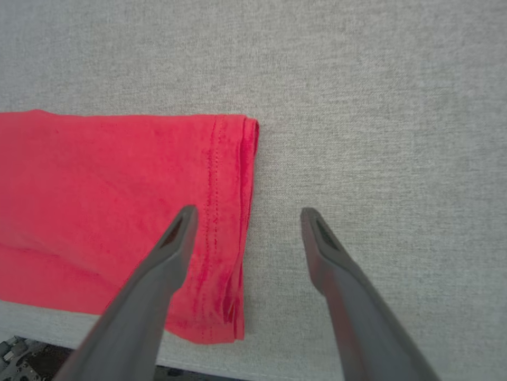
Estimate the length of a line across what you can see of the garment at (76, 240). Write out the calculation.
Physical span ≈ 12.6 cm
Edges: (74, 310), (80, 116)
Span in the image = √((80 − 74)² + (310 − 116)²) = 194 px
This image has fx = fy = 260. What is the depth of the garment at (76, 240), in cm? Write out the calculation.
Distance = focal length × physical span ÷ span in the image = 260 × 12.6 ÷ 194 = 16.9 cm
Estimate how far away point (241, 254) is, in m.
0.137
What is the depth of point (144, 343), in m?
0.063
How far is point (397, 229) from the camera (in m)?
0.131
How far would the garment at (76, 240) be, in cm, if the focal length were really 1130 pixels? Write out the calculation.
Distance = focal length × physical span ÷ span in the image = 1130 × 12.6 ÷ 194 = 73.4 cm
